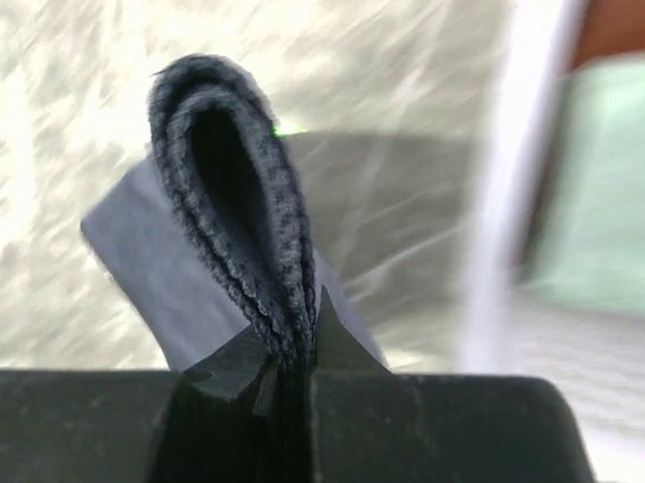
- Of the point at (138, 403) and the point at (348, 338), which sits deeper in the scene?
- It would be the point at (348, 338).
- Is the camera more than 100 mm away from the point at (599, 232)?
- Yes
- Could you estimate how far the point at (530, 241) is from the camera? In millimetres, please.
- Estimated at 269 mm.
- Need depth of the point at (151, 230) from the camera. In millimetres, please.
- Around 292 mm.
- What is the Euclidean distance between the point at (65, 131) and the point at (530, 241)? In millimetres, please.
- That's roughly 320 mm.
